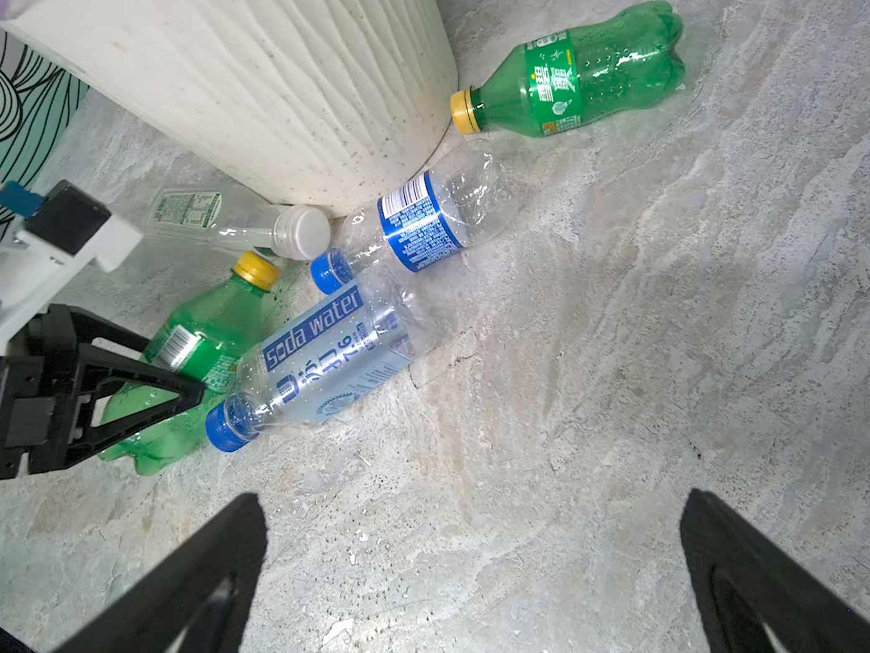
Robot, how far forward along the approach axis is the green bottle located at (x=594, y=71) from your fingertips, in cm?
Around 24.0 cm forward.
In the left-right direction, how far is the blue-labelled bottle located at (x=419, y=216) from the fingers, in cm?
Should be 3.1 cm to the left.
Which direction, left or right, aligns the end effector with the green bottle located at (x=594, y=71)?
Looks like right.
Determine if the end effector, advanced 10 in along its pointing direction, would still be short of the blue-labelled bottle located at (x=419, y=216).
No.
